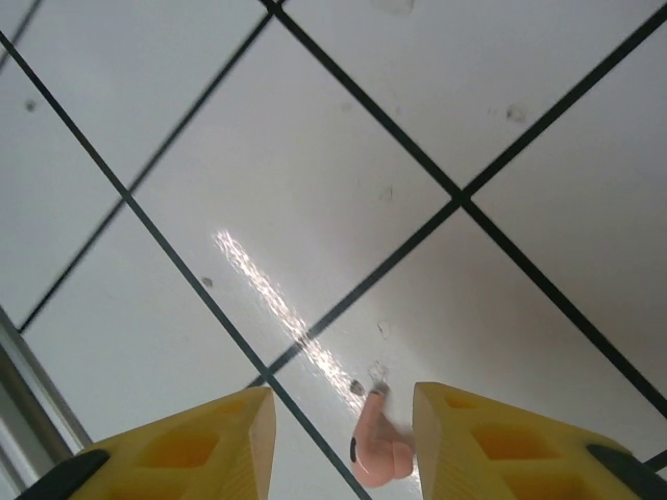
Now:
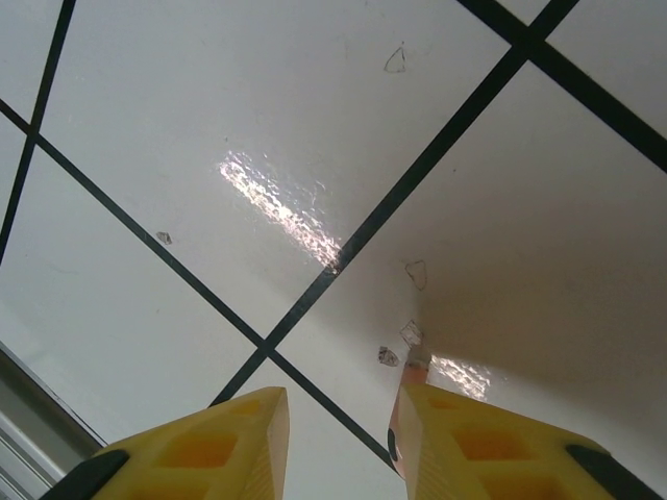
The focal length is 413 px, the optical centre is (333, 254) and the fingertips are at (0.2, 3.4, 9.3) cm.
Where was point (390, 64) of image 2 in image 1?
[382, 195]
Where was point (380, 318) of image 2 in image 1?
[355, 357]
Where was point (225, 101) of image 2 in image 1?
[273, 200]
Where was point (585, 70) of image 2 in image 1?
[490, 218]
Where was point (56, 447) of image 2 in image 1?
[39, 458]
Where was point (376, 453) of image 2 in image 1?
[339, 471]
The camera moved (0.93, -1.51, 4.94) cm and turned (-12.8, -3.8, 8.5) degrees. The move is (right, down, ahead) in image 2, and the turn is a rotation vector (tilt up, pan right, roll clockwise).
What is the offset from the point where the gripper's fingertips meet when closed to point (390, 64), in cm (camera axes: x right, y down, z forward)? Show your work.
In image 1: (382, 195)
Lens distortion: small, but there's too little parallax to triangulate reliably
Estimated depth ≈ 8.6 cm
Right of the camera = (x - centre x) * depth / focal length = (390 - 333) * 8.6 / 413 = 1.2 cm
Down from the camera = (y - centre y) * depth / focal length = (64 - 254) * 8.6 / 413 = -4.0 cm
From the fingertips = (right, down, depth) - fingertips = (1.2, -4.0, 8.6) - (0.2, 3.4, 9.3) = (1.0, -7.4, -0.7) cm
Between the fingers? no
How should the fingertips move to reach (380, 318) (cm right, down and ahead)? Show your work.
In image 1: (355, 357)
Lens distortion: small
With the camera's turn undone = (355, 357) rotated by (12.8, 3.8, -8.5) degrees = (390, 257)
Shift in y = 257 - 318 = -61 px
Pixels from centre = 257 - 254 = 3 px
Depth = (focal length * move down - pixels from centre * move ahead) / shift = (413 * (-1.51) - 3 * 4.94) / (-61) = (-623.63 - 14.82) / (-61) = -638.45 / (-61) = 10.5 cm
Right of the camera = (x - centre x) * depth / focal length = (380 - 333) * 10.5 / 413 = 1.2 cm
Down from the camera = (y - centre y) * depth / focal length = (318 - 254) * 10.5 / 413 = 1.6 cm
From the fingertips = (right, down, depth) - fingertips = (1.2, 1.6, 10.5) - (0.2, 3.4, 9.3) = (1.0, -1.8, 1.2) cm
Between the fingers? no
